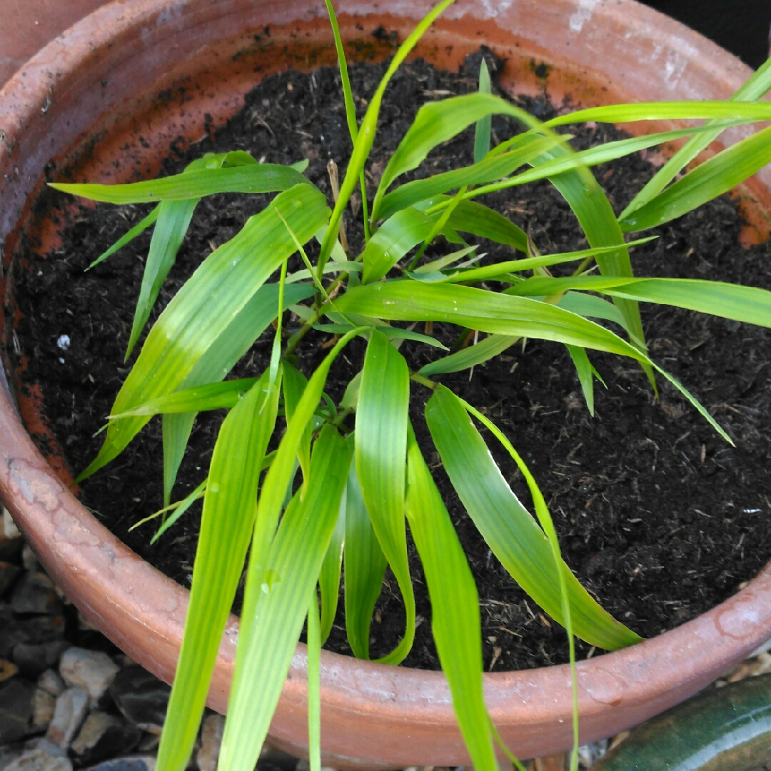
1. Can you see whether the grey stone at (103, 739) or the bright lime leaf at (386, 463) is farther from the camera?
grey stone
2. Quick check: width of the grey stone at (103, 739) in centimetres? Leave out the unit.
2.7
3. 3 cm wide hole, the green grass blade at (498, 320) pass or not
yes
